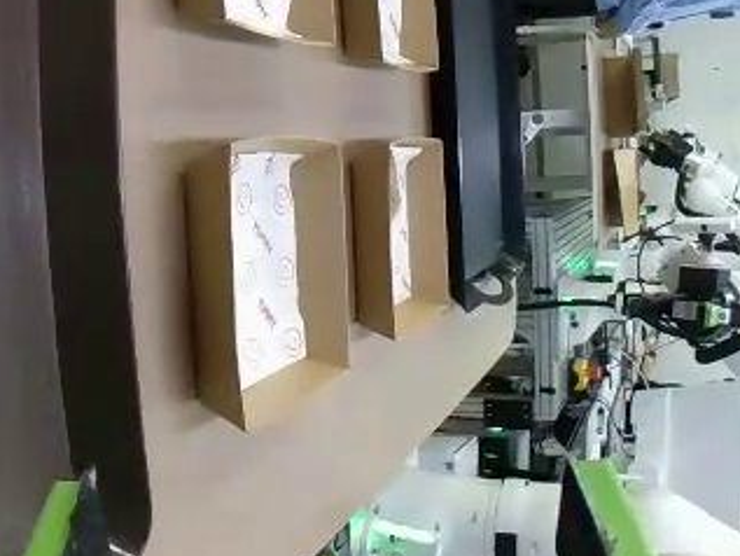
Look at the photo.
I'd like the distance from the camera to the surface at column 526, row 409. 2.589 m
Now find how far the brown tray located at column 96, row 101 is from the surface at column 12, row 227. 0.060 m
If I'm looking through this camera, how far away is the brown tray located at column 96, row 101? 0.320 m
